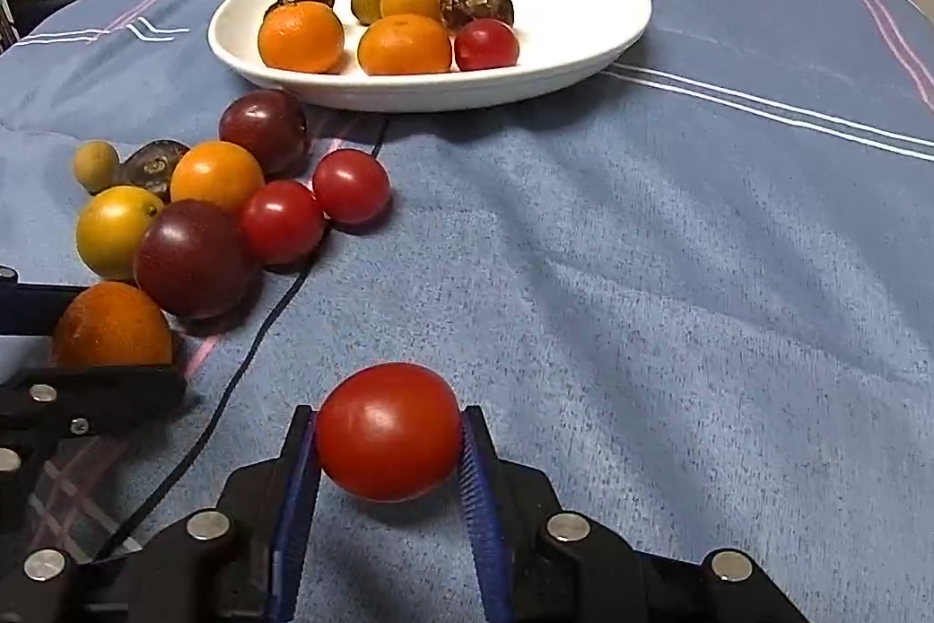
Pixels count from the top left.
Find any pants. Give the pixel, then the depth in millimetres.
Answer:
Pants not visible.
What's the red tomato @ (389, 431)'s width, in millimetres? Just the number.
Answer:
29
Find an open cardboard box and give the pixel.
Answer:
No open cardboard box in view.
